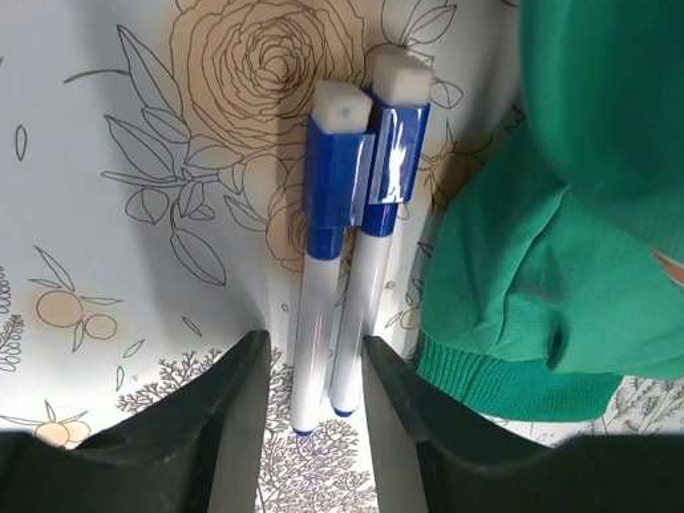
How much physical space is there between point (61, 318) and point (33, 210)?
30 mm

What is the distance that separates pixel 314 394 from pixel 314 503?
0.075 metres

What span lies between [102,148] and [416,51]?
70mm

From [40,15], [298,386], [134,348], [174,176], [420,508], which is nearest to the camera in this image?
[420,508]

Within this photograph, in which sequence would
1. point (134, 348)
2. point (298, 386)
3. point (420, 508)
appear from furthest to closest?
point (298, 386), point (134, 348), point (420, 508)

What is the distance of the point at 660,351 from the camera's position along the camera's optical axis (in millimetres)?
144

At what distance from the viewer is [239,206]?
0.124 meters

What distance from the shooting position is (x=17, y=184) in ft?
0.346

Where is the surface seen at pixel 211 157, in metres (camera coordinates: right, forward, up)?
(-0.029, 0.115, 0.022)

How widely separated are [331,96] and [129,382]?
0.097 meters

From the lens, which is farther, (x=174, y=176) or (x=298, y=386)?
(x=298, y=386)

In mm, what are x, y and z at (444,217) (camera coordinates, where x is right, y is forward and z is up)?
(26, 138, 10)

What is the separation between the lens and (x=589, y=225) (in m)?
0.114

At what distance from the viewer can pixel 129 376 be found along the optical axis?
5.63 inches

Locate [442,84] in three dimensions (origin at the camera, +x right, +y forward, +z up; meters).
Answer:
(0.023, 0.123, 0.039)

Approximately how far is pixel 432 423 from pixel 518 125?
0.084m

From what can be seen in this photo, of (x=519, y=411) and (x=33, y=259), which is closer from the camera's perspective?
(x=33, y=259)

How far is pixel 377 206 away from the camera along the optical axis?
4.98 inches

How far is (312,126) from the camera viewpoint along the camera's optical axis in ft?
0.362

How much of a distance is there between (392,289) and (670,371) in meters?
0.087

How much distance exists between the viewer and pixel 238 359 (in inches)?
4.63

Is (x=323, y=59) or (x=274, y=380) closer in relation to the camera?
(x=323, y=59)

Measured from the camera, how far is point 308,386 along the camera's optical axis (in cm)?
15.9
